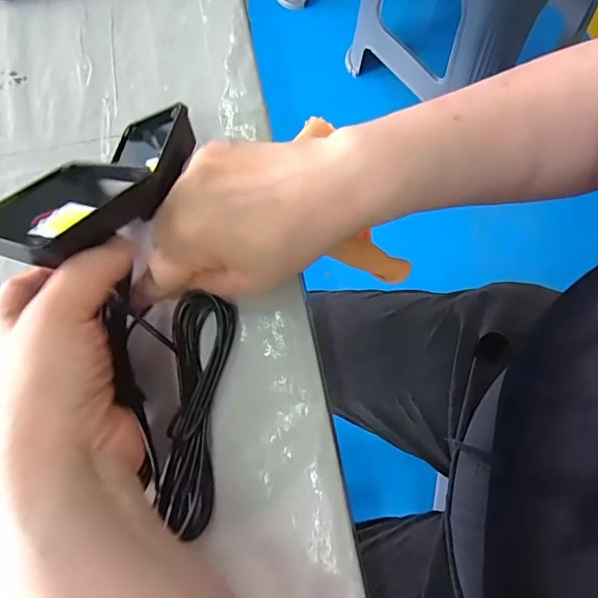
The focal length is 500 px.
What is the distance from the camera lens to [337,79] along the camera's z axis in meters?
1.209

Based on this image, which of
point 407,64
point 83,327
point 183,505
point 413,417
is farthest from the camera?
point 407,64

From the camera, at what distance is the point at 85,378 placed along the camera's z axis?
190mm

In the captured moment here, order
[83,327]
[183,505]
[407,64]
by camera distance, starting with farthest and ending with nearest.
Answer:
1. [407,64]
2. [183,505]
3. [83,327]

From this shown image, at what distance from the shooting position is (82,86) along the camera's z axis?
0.336 meters

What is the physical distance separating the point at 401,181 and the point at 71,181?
171 mm

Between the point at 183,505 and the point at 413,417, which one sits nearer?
the point at 183,505

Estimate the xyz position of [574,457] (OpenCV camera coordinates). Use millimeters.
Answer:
(115, 66, 203)

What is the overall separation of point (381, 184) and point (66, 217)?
15.5 centimetres

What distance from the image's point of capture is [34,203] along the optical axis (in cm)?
26.1

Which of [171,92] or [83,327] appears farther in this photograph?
[171,92]

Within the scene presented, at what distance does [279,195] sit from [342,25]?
114.6 cm

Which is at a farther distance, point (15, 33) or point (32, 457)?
point (15, 33)

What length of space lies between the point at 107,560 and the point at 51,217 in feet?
0.531

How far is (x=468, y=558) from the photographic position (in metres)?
0.349

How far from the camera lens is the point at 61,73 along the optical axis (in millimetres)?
339

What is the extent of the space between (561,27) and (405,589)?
3.456ft

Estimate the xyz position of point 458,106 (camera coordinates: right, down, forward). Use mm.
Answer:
(84, -101, 250)

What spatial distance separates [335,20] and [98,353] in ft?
4.031

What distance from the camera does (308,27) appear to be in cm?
121.8

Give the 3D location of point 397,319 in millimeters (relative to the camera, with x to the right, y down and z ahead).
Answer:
(95, 19, 468)

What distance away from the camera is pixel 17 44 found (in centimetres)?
34.5

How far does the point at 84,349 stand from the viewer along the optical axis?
194 mm
